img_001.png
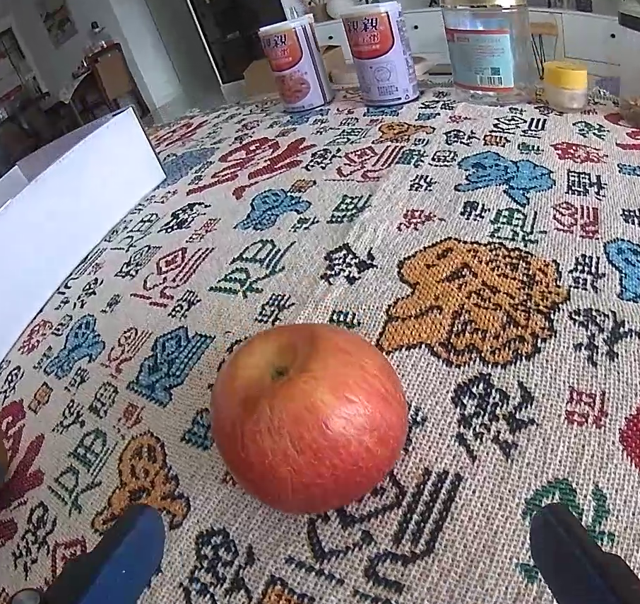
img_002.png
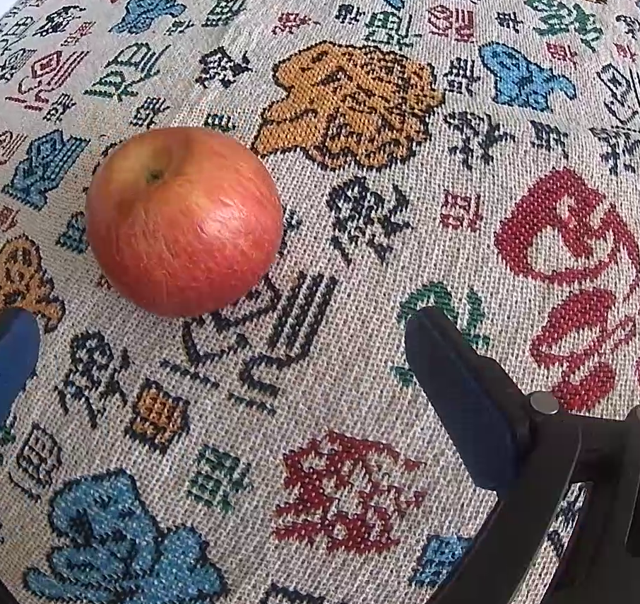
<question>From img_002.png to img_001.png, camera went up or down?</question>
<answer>Up</answer>
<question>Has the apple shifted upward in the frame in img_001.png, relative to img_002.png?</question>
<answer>No</answer>
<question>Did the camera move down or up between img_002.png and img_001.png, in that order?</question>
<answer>Up</answer>
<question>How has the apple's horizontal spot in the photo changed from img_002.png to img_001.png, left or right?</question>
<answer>Right</answer>
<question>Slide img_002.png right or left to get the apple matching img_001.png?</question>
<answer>Right</answer>
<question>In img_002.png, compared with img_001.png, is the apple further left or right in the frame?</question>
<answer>Left</answer>
